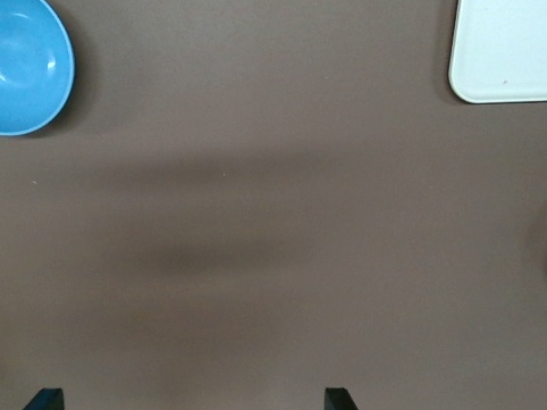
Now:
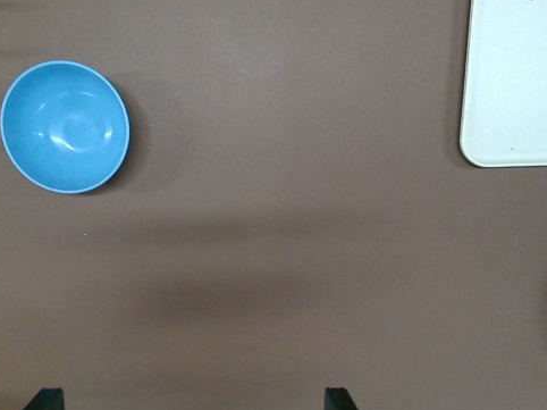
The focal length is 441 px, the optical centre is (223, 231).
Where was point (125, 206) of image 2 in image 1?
[77, 149]
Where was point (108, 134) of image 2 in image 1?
[51, 65]
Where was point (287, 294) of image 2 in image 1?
[259, 244]
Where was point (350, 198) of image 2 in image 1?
[327, 138]
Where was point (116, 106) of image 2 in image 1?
[56, 31]
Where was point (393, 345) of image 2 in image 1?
[369, 294]
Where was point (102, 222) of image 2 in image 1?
[52, 168]
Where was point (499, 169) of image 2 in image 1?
[490, 105]
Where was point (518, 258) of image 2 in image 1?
[502, 202]
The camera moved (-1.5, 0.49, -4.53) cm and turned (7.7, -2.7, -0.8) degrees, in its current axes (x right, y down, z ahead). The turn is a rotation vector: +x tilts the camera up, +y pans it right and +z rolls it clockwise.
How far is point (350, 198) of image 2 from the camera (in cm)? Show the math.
Match in image 1: (327, 138)
Lens distortion: small
Without the rotation = (327, 138) rotated by (-7.7, 2.7, 0.8) degrees = (348, 199)
Parallax in x = 348 - 350 = -2 px, too small to triangulate
Estimated depth: about 52.0 cm
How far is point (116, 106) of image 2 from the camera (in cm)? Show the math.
Match in image 1: (56, 31)
Lens distortion: small
Without the rotation = (56, 31) rotated by (-7.7, 2.7, 0.8) degrees = (89, 99)
Parallax in x = 89 - 116 = -27 px
Pixels from centre = 89 - 223 = -134 px
Depth = (focal length * move right - pixels from centre * move ahead) / parallax = (441 * (-1.5) - (-134) * (-4.53)) / (-27) = (-661.5 - 607.02) / (-27) = -1268.52 / (-27) = 47.0 cm
